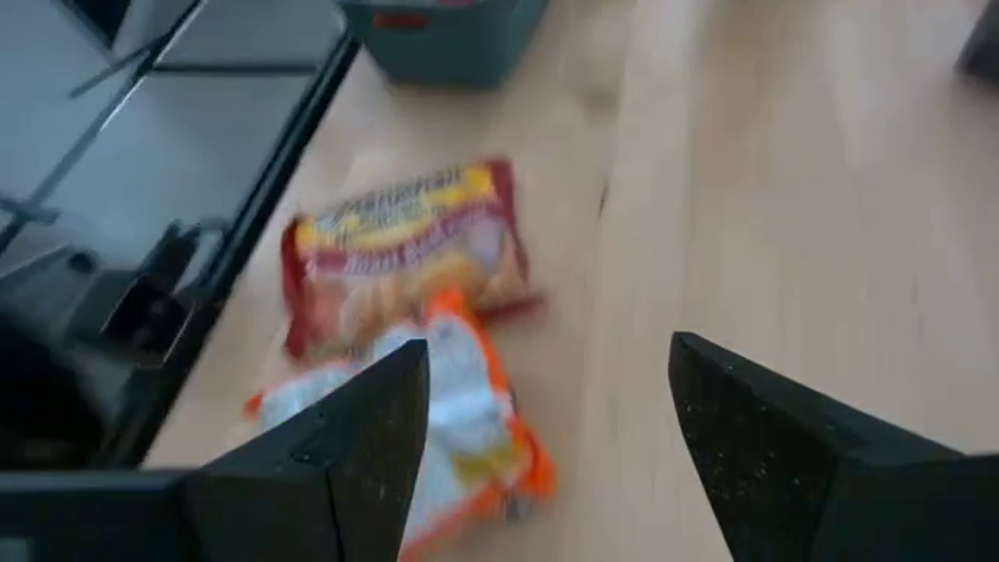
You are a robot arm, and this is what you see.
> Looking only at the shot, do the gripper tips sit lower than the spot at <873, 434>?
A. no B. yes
A
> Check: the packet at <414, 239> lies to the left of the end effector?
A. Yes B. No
A
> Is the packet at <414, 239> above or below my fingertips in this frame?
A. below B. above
B
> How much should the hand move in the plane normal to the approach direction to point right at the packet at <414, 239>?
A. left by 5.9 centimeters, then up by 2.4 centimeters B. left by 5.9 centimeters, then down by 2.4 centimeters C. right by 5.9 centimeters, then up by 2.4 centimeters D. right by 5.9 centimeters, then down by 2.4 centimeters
B
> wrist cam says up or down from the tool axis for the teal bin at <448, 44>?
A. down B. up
B
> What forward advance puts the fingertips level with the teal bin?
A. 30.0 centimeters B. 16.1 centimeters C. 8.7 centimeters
A
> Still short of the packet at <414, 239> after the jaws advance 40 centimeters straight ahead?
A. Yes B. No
B
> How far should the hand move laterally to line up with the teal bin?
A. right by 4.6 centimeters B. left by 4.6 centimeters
B
